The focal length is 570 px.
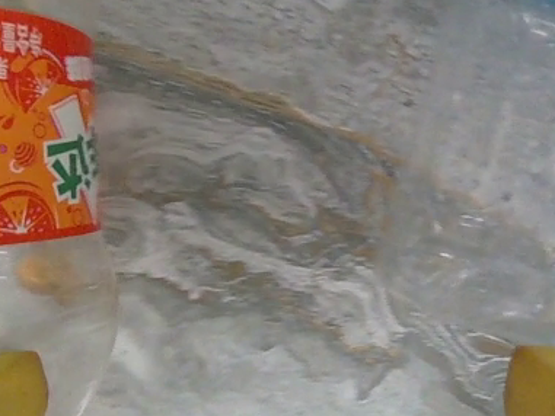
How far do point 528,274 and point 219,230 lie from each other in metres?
0.09

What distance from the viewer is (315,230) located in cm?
16.2

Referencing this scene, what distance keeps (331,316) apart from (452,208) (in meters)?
0.05

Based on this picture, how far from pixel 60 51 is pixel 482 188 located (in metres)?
0.12

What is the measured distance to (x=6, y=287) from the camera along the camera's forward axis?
146mm

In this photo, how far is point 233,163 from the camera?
158 mm

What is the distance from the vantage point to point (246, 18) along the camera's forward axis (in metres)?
0.16

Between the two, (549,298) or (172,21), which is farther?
(549,298)

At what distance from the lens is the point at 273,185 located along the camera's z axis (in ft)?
0.53

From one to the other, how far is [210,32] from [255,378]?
0.317ft

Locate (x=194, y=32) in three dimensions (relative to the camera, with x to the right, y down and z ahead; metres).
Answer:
(-0.023, -0.049, 0.155)

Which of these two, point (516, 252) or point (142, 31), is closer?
point (142, 31)

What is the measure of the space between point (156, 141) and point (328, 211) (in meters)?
0.05

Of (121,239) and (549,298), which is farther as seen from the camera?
(549,298)

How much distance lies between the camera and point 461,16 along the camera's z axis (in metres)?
0.17

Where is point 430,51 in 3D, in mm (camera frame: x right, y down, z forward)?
(45, -47, 167)

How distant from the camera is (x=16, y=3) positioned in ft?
0.48

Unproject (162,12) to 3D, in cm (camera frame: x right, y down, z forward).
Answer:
(-3.2, -5.4, 15.4)

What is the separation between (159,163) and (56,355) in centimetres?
5.6

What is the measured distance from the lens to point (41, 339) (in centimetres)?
14.8

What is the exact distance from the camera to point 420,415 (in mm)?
169
